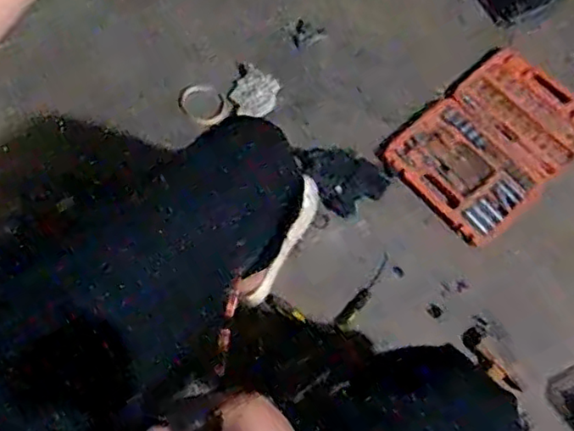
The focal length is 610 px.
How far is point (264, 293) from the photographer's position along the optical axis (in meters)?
1.020

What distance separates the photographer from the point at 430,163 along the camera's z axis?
1.133m

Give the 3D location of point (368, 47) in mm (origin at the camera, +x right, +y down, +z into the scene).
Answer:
(182, -378, 1388)

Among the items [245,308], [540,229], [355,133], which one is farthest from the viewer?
[540,229]

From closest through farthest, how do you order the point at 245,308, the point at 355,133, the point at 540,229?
the point at 245,308, the point at 355,133, the point at 540,229

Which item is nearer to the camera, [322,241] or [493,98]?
[322,241]

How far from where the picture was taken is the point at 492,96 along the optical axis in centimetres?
120.3

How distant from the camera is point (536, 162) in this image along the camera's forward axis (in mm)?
1140

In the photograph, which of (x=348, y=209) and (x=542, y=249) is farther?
(x=542, y=249)

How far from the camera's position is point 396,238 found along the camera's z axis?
109.5 cm

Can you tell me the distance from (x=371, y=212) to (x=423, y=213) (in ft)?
0.307

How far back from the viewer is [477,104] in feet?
3.887

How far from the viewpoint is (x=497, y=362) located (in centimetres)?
98.8

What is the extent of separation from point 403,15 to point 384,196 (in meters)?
0.488

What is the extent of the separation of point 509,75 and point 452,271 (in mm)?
424

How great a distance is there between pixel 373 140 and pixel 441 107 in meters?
0.152

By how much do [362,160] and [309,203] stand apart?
132 millimetres

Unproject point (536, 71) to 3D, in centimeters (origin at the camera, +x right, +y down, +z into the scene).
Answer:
(49.0, -28.3, 124.0)

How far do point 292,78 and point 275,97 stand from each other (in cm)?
6.9

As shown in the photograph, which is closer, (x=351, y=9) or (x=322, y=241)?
(x=322, y=241)

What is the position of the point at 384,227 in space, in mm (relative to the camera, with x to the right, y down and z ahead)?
(173, 22, 1098)

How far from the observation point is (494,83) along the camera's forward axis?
1.214 metres

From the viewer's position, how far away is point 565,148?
3.834 ft
